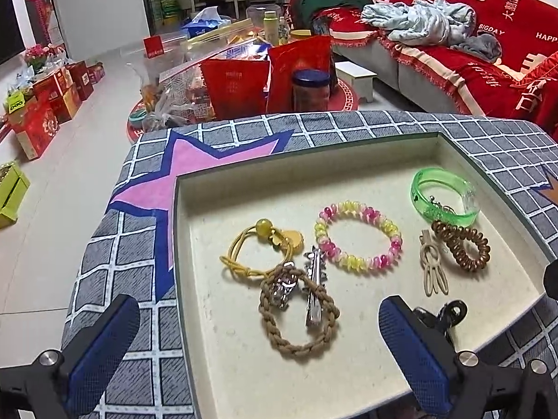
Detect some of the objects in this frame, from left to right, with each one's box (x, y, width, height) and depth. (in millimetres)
yellow hair tie: [220, 219, 83, 60]; 214 mm
shallow white box: [335, 61, 42, 41]; 1458 mm
green plastic bracelet: [410, 168, 70, 59]; 219 mm
brown braided hair tie: [432, 220, 58, 53]; 185 mm

